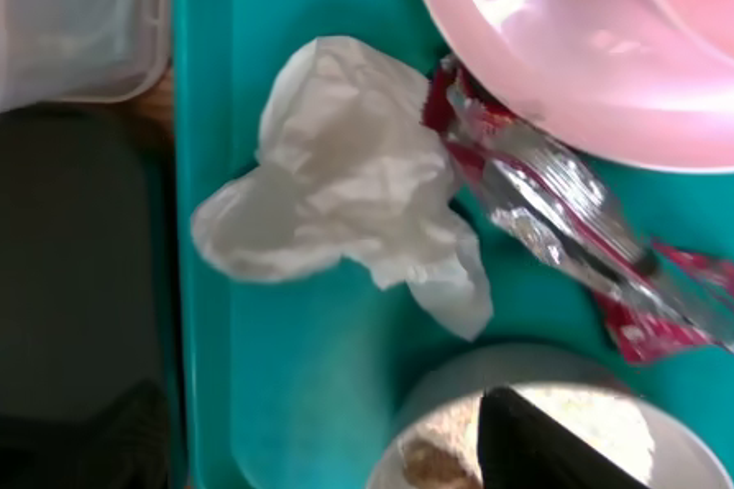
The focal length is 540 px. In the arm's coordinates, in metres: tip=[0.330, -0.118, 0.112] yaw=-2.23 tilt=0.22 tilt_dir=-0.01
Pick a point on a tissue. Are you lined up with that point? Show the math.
Tissue: pixel (342, 194)
Where the gripper would land: (354, 270)
Gap right in the image ≈ -0.004 m
Gap up in the image ≈ 0.025 m
Image right, in the arm's axes = (cos(yaw), sin(yaw)) = (cos(-2.23), sin(-2.23)) = (-0.612, -0.790)
Image up, in the arm's axes = (-sin(yaw), cos(yaw)) = (0.790, -0.612)
Move = gap right · image right + gap up · image up = -0.004 · (-0.612, -0.790) + 0.025 · (0.790, -0.612) = (0.022, -0.012) m
New position = tip + move = (0.330, -0.118) + (0.022, -0.012) = (0.352, -0.130) m
Distance to move = √(0.022² + (-0.012)²) = 0.025 m
Lined up (within 0.02 m)? 0.025 ≥ 0.02, so no
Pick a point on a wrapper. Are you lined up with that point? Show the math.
Wrapper: pixel (588, 245)
Where the gripper would land: (354, 270)
Gap right in the image ≈ 0.062 m
Gap up in the image ≈ 0.014 m
Image right, in the arm's axes = (cos(yaw), sin(yaw)) = (cos(-2.23), sin(-2.23)) = (-0.612, -0.790)
Image up, in the arm's axes = (-sin(yaw), cos(yaw)) = (0.790, -0.612)
Move = gap right · image right + gap up · image up = 0.062 · (-0.612, -0.790) + 0.014 · (0.790, -0.612) = (-0.027, -0.058) m
New position = tip + move = (0.330, -0.118) + (-0.027, -0.058) = (0.303, -0.176) m
Distance to move = √((-0.027)² + (-0.058)²) = 0.064 m
Lined up (within 0.02 m)? 0.064 ≥ 0.02, so no
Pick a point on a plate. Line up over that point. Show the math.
Plate: pixel (521, 64)
Where the gripper would land: (354, 270)
Gap right in the image ≈ 0.048 m
Gap up in the image ≈ 0.060 m
Image right, in the arm's axes = (cos(yaw), sin(yaw)) = (cos(-2.23), sin(-2.23)) = (-0.612, -0.790)
Image up, in the arm's axes = (-sin(yaw), cos(yaw)) = (0.790, -0.612)
Move = gap right · image right + gap up · image up = 0.048 · (-0.612, -0.790) + 0.060 · (0.790, -0.612) = (0.018, -0.075) m
New position = tip + move = (0.330, -0.118) + (0.018, -0.075) = (0.348, -0.193) m
Distance to move = √(0.018² + (-0.075)²) = 0.077 m
Lined up already (within 0.02 m)? 0.077 ≥ 0.02, so no
